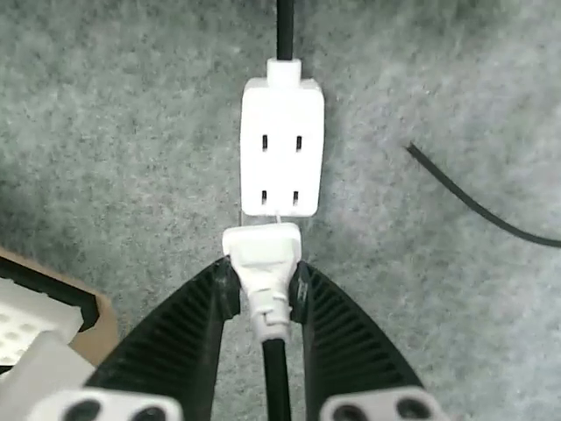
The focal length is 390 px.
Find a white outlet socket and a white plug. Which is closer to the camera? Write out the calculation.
White outlet socket: pixel (281, 175), depth: about 14.4 cm
White plug: pixel (262, 248), depth: about 12.4 cm
Depths: 12.4 < 14.4
Answer: white plug
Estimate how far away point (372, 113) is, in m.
0.159
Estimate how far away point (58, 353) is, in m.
0.164
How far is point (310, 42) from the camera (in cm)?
14.7
